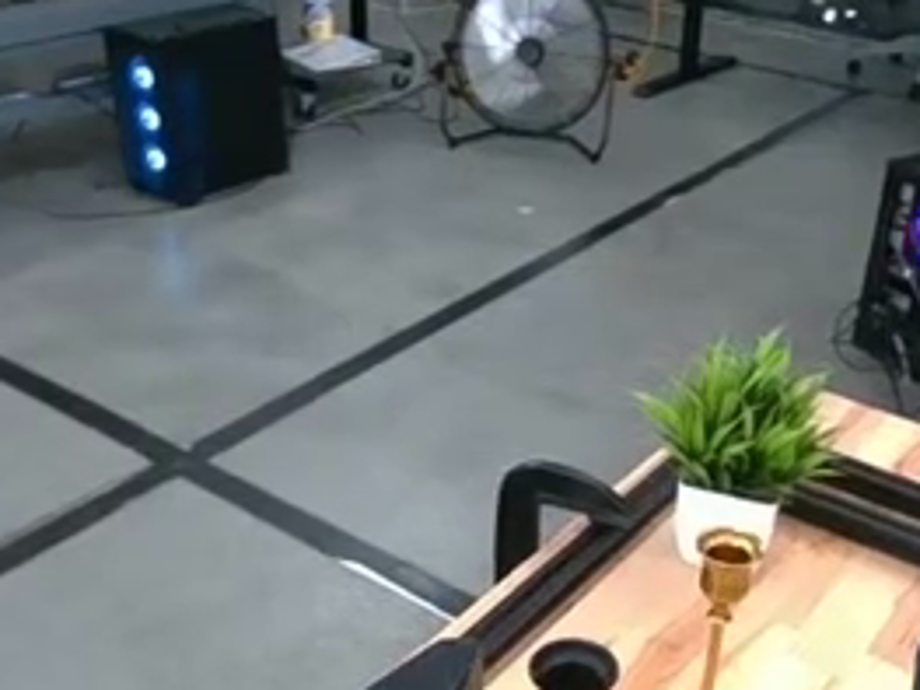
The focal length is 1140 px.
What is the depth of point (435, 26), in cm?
524.8
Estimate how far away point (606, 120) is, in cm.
475.4
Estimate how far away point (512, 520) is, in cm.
88.1
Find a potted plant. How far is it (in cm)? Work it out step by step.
Pixel: (739, 408)
Edge pixels: (673, 461), (815, 424)
Apparent span = √((815 - 673)² + (461 - 424)²) = 147 px
Actual span ≈ 9.9 cm
Distance from the camera = focal length × actual span / apparent span = 1140 × 9.9 / 147 = 76.8 cm
